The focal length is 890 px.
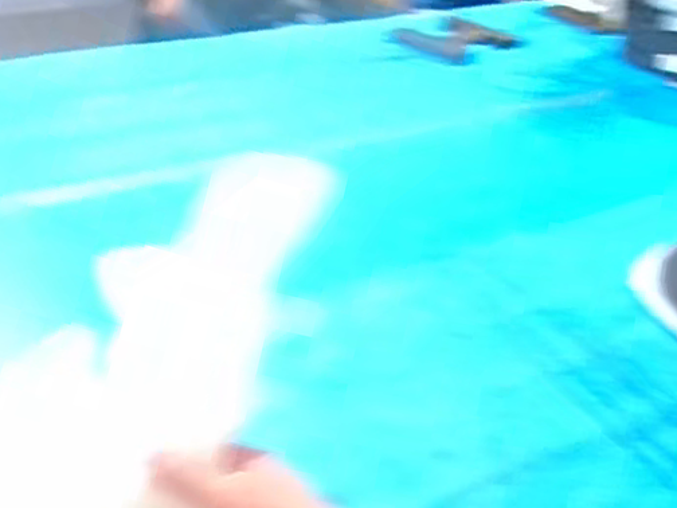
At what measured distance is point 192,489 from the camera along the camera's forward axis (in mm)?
513

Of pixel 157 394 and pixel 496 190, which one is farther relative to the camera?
pixel 496 190

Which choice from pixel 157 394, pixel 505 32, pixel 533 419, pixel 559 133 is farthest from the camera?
pixel 505 32

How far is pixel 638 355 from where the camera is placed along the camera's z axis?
0.806 metres

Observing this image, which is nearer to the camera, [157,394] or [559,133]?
[157,394]

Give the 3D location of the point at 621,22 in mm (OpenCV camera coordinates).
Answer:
(537, -441, 1670)

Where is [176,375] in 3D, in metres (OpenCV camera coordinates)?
(-0.117, 0.088, 0.654)

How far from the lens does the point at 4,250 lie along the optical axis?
86.5 cm

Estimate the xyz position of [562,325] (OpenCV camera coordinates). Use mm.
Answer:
(215, 69, 848)

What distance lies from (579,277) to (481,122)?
1.320 feet

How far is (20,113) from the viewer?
4.407 feet

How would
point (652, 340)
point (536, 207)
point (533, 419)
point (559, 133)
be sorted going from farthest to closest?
point (559, 133) > point (536, 207) > point (652, 340) > point (533, 419)

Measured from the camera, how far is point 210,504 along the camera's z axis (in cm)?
50.8

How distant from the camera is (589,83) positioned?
1.443 metres

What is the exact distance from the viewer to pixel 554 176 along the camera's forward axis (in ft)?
3.761

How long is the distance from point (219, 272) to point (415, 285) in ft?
0.967

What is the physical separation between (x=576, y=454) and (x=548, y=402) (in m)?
0.062

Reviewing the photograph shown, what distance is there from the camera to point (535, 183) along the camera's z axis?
1133mm

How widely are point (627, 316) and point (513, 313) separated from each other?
0.365ft

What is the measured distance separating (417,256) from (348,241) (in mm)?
77

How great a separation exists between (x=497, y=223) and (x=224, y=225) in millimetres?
470

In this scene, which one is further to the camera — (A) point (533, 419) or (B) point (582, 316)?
(B) point (582, 316)

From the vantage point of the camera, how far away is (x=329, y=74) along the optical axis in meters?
1.418
